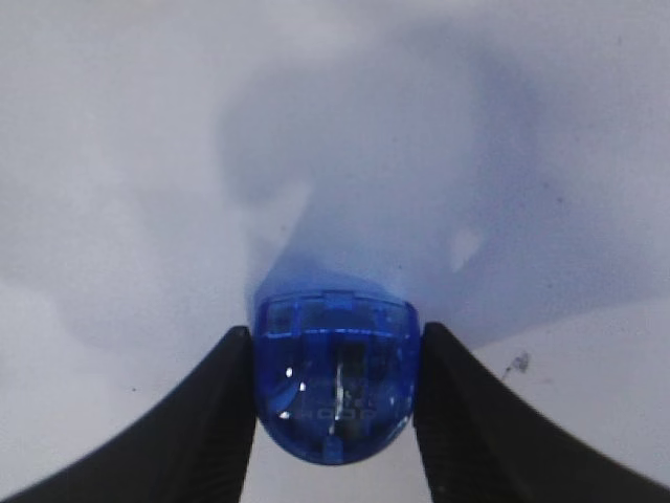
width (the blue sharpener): 3.5 centimetres.
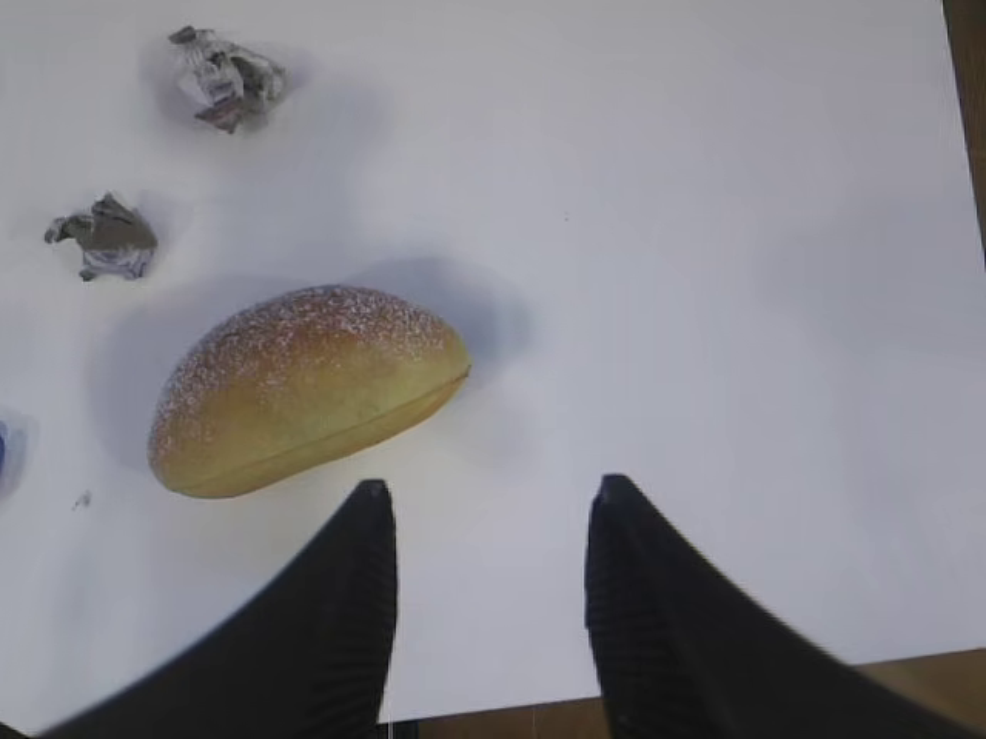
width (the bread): 5.9 centimetres.
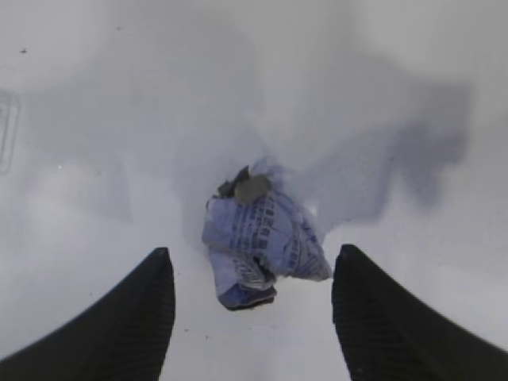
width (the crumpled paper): 4.1 centimetres.
